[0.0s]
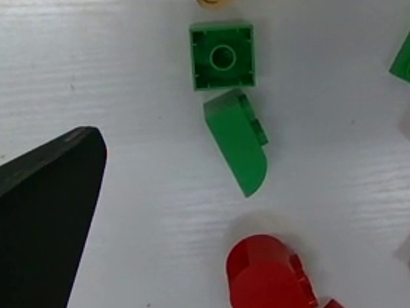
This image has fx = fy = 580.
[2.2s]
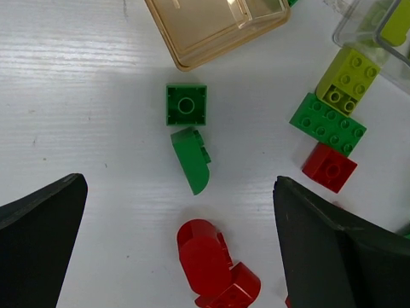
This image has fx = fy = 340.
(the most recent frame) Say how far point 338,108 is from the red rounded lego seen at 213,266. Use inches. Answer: 6.8
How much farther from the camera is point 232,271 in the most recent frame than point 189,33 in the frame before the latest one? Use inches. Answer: 2.0
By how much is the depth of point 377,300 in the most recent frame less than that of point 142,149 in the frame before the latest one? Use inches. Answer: 10.2
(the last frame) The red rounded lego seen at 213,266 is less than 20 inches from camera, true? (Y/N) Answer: Y
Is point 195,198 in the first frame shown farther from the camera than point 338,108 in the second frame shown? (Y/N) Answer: Y
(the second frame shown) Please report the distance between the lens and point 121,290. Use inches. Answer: 12.8
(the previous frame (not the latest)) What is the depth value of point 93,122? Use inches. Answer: 12.5
